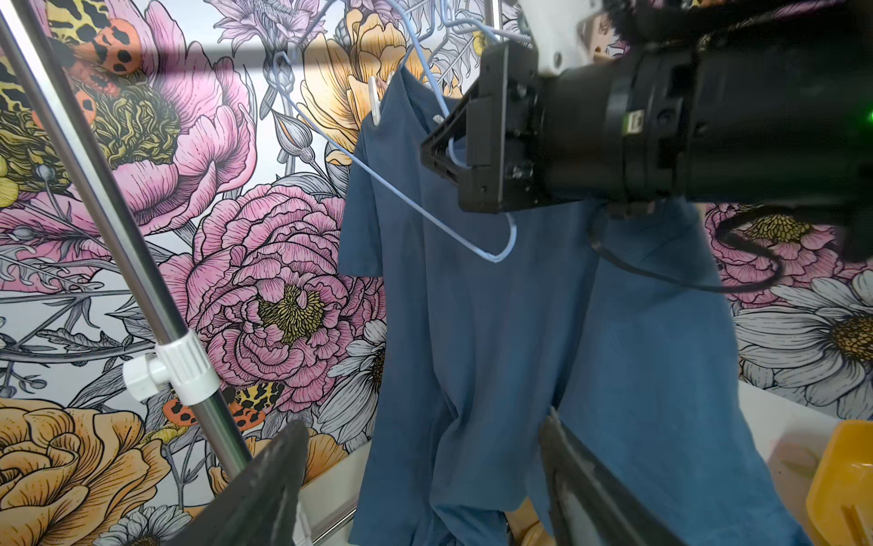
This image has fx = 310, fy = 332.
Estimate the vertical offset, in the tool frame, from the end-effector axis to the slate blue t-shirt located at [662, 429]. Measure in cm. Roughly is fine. Go 8 cm down.
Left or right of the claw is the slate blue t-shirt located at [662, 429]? I'm going with right.
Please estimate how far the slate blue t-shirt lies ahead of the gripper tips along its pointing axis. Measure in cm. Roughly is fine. That'd be 6 cm.
